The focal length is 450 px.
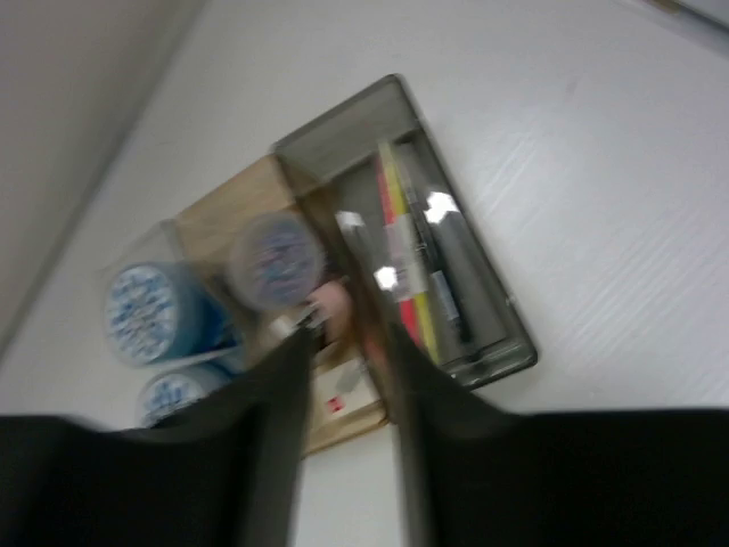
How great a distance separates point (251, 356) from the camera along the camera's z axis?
10.85 inches

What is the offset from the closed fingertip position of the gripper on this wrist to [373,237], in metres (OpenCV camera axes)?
(0.009, -0.045, 0.146)

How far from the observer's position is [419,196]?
0.28m

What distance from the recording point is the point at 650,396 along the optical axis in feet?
0.79

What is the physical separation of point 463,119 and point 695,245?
0.15 meters

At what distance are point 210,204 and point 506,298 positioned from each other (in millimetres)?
185

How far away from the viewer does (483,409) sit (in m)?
0.08

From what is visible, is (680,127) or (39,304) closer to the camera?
(680,127)

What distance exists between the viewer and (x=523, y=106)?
26.5cm

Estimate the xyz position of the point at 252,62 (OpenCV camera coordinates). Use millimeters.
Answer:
(-86, -160, 334)

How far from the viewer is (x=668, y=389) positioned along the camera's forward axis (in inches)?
9.41

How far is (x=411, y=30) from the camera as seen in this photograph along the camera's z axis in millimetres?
290

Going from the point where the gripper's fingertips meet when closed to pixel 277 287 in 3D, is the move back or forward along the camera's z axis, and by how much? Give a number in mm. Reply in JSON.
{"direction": "forward", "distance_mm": 114}

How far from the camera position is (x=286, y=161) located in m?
0.25

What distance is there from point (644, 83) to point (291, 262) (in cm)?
21.9

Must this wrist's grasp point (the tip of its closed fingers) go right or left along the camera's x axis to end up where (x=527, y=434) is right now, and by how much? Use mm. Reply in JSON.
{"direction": "right", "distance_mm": 17}

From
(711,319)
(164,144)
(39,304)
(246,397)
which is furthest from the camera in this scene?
(39,304)

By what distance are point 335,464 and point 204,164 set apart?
0.24 m

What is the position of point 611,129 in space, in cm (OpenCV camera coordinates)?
(13.6, -8.2, 24.9)

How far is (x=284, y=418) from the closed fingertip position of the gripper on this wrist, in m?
0.06

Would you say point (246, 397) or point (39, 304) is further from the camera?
point (39, 304)

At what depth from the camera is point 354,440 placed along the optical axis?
11.89 inches

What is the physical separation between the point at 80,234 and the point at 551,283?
39.2 centimetres

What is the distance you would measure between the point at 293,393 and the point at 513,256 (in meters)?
0.20

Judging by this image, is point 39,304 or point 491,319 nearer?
point 491,319

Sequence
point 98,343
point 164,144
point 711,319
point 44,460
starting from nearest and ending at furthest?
point 44,460, point 711,319, point 164,144, point 98,343

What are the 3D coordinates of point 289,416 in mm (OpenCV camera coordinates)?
(-16, 29, 94)
